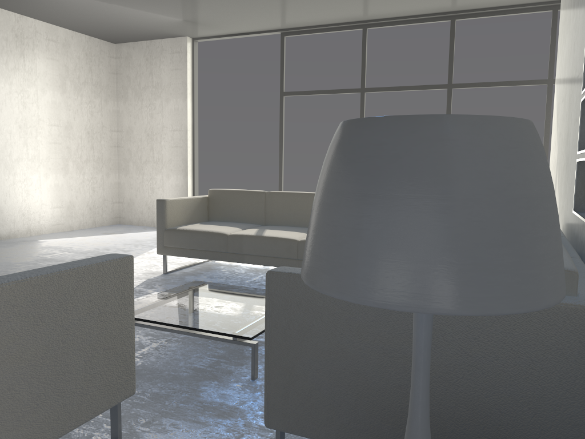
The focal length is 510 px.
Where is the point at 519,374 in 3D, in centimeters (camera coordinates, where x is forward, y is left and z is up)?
(111, -50, -34)

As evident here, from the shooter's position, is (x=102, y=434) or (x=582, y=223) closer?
(x=102, y=434)

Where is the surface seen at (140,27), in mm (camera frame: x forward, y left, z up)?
(6124, 1840, 2317)

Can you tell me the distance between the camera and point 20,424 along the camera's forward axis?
3.93 feet

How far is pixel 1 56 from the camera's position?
216 inches

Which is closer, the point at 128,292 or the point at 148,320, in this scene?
the point at 128,292

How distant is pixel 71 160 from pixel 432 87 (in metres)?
4.47

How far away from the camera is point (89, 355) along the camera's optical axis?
138 centimetres

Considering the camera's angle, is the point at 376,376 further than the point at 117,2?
No

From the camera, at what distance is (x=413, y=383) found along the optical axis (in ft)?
2.35

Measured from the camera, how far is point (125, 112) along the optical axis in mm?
7012

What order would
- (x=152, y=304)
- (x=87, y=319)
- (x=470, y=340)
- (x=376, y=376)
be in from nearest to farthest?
(x=470, y=340), (x=376, y=376), (x=87, y=319), (x=152, y=304)

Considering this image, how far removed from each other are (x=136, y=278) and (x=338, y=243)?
349cm

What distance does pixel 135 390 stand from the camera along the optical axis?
1563 mm

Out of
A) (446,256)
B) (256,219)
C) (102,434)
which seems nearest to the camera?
(446,256)

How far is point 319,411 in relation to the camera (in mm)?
1312

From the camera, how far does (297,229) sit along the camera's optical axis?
155 inches

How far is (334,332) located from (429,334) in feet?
1.94

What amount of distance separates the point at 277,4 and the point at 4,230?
3859mm

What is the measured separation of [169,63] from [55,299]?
233 inches

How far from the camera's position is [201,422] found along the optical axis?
1711 mm

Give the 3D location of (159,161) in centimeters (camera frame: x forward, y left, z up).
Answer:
(685, 180, 78)

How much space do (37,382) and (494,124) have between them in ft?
3.91
